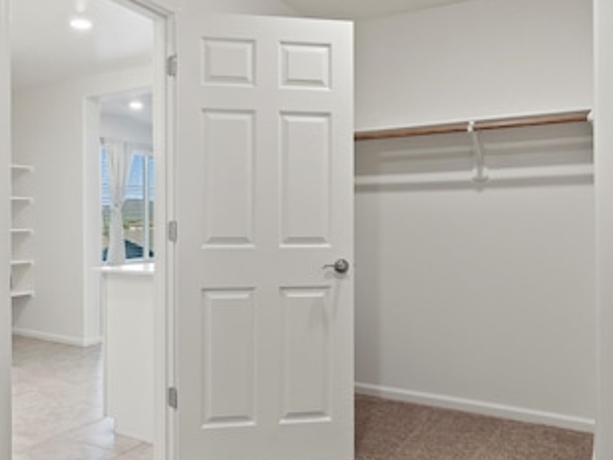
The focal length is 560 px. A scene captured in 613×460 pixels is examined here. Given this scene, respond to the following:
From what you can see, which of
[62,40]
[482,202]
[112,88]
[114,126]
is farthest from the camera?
[114,126]

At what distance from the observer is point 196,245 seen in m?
2.50

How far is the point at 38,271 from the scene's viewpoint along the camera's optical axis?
18.0ft

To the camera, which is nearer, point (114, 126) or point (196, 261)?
point (196, 261)

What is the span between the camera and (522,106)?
336 centimetres

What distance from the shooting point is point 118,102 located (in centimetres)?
591

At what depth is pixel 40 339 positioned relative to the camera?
17.8ft

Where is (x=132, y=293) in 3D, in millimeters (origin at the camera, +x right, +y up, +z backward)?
(-930, -337, -2889)

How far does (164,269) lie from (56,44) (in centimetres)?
273

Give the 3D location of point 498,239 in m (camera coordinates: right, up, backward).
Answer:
(1.10, -0.06, -3.41)

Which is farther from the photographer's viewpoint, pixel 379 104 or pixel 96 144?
pixel 96 144

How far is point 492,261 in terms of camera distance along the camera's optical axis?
344cm

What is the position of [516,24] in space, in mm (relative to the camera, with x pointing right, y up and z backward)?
(1182, 1176, -3371)

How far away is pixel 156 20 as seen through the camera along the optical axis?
2.51 meters

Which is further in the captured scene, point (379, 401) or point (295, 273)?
point (379, 401)

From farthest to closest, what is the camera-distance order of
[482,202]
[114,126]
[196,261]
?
[114,126] → [482,202] → [196,261]

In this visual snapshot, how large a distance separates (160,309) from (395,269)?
66.5 inches

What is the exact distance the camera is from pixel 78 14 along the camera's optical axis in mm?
3646

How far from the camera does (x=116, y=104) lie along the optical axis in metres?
6.02

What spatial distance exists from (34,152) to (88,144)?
2.44 ft

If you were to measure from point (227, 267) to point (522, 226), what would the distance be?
1.78 m

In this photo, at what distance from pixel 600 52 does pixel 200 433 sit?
8.02 feet

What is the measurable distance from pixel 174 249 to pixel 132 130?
4.91m
